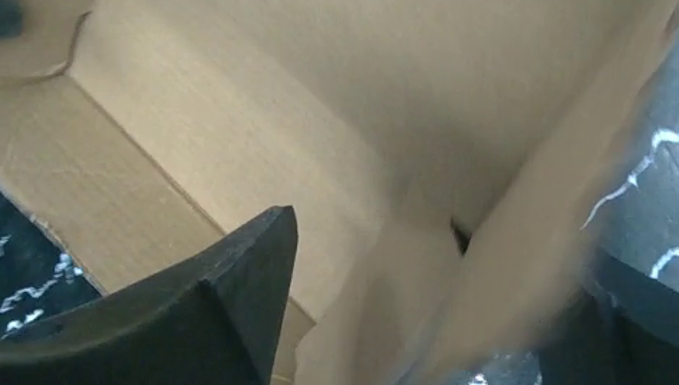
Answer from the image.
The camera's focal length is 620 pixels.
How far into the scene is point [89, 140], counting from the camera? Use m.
Its depth is about 0.254 meters.
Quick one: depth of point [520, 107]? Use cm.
13.7 centimeters from the camera.
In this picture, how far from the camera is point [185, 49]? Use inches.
Maybe 9.3 inches.
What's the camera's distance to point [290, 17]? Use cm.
I'd estimate 16.1 centimeters.
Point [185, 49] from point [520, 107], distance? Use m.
roughly 0.144 meters
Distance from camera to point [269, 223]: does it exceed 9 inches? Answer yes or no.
No
